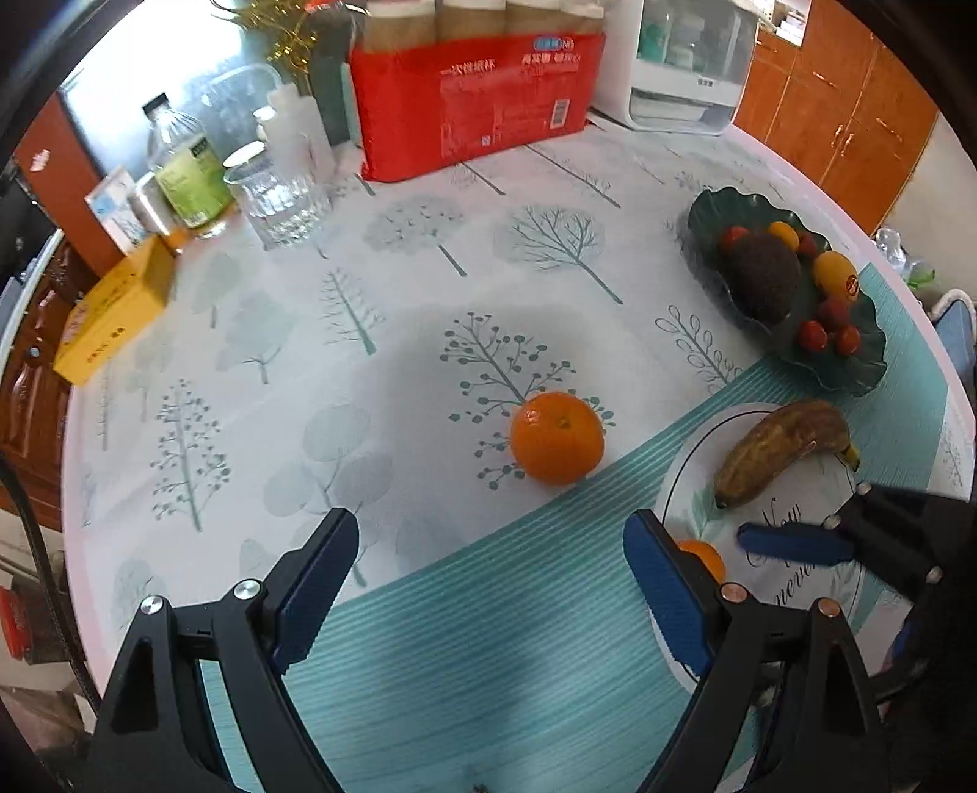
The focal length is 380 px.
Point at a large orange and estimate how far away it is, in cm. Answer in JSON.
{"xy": [557, 433], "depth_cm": 16.9}
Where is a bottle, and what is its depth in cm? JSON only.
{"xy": [300, 150], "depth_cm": 23.8}
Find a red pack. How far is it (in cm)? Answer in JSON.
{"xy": [439, 105], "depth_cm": 24.7}
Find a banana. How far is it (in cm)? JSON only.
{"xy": [802, 427], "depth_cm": 16.7}
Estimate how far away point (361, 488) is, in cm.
19.6
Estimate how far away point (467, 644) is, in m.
0.16
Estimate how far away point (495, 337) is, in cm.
23.3
